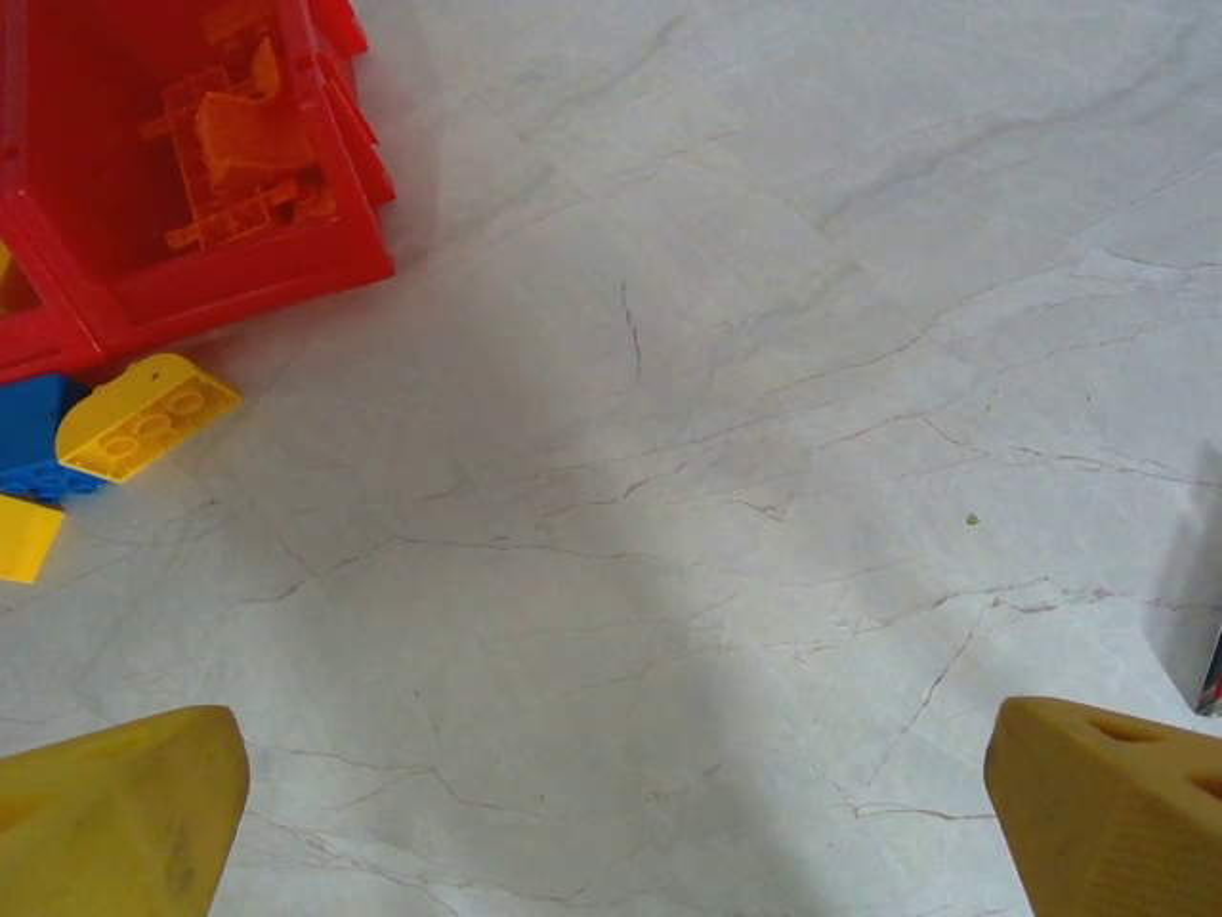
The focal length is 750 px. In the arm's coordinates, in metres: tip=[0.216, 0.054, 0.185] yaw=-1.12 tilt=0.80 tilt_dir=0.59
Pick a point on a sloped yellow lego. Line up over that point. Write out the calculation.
Sloped yellow lego: at (138, 415)
Going straight down, the gripper lands at: (683, 727)
Offset right in the image ≈ -0.206 m
Offset up in the image ≈ 0.115 m
Image right, in the arm's axes = (cos(yaw), sin(yaw)) = (cos(-1.12), sin(-1.12)) = (0.436, -0.900)
Image up, in the arm's axes = (-sin(yaw), cos(yaw)) = (0.900, 0.436)
Move = offset right × image right + offset up × image up = -0.206 × (0.436, -0.900) + 0.115 × (0.900, 0.436) = (0.014, 0.236) m
Goal = tip + move = (0.216, 0.054) + (0.014, 0.236) = (0.230, 0.290) m
Length of the move = √(0.014² + 0.236²) = 0.236 m
Lined up before the move (within 0.02 m)? 0.236 ≥ 0.02, so no
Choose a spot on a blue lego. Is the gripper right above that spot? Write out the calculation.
Blue lego: at (35, 405)
Going straight down, the gripper lands at: (683, 727)
Offset right in the image ≈ -0.250 m
Offset up in the image ≈ 0.121 m
Image right, in the arm's axes = (cos(yaw), sin(yaw)) = (cos(-1.12), sin(-1.12)) = (0.436, -0.900)
Image up, in the arm's axes = (-sin(yaw), cos(yaw)) = (0.900, 0.436)
Move = offset right × image right + offset up × image up = -0.250 × (0.436, -0.900) + 0.121 × (0.900, 0.436) = (0.000, 0.278) m
Goal = tip + move = (0.216, 0.054) + (0.000, 0.278) = (0.216, 0.332) m
Length of the move = √(0.000² + 0.278²) = 0.278 m
Lined up (within 0.02 m)? 0.278 ≥ 0.02, so no
